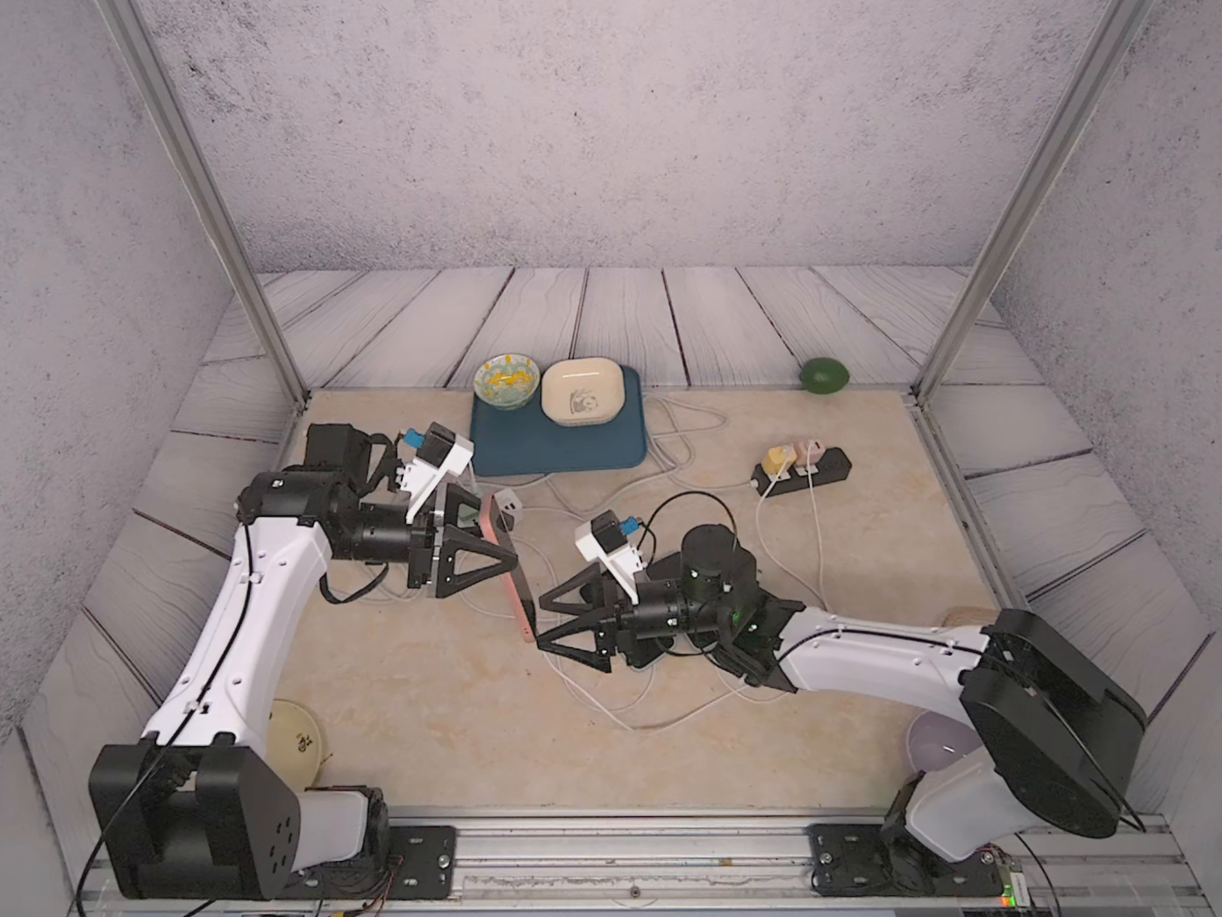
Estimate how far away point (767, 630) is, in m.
0.64
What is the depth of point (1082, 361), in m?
0.89
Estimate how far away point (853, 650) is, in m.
0.56
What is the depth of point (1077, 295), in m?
0.90
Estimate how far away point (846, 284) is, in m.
1.11
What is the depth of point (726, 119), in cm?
90.7
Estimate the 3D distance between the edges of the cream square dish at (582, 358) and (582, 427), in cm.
13.8
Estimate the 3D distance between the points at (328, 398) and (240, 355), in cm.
18.1
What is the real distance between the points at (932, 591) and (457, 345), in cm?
86.8
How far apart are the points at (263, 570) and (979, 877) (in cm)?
81.6
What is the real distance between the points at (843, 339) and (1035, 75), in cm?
45.7
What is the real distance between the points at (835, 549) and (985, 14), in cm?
72.3
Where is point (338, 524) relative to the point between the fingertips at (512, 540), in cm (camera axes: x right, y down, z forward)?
-13.9, -2.9, -10.5
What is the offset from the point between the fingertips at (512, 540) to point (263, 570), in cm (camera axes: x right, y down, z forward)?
-16.9, -0.4, -17.4
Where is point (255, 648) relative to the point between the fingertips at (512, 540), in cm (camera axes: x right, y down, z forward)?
-15.5, 4.1, -21.6
